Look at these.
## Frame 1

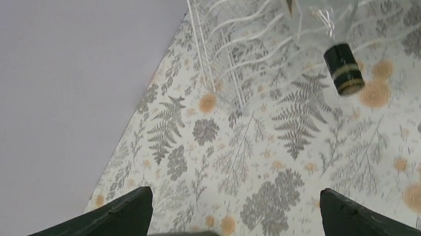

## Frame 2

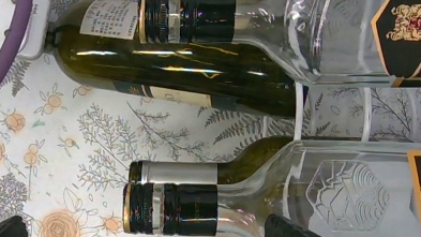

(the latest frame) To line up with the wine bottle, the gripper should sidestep left.
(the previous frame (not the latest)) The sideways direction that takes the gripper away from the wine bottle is left.
